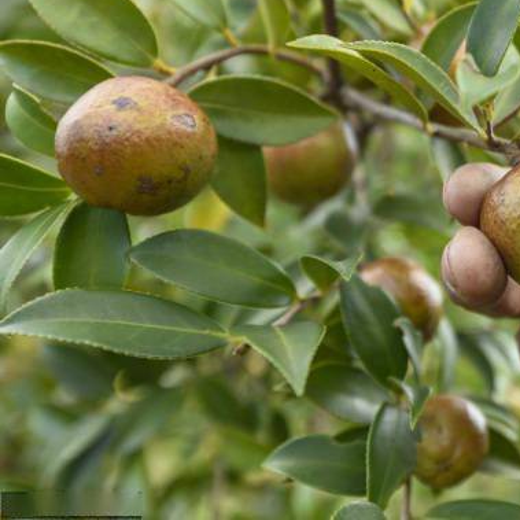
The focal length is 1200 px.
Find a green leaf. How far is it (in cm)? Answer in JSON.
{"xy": [216, 268], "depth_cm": 32.7}
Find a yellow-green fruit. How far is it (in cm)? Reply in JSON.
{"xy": [136, 147], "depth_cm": 30.4}
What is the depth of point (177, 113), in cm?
31.3
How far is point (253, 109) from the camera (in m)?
0.35
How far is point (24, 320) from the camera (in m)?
0.29
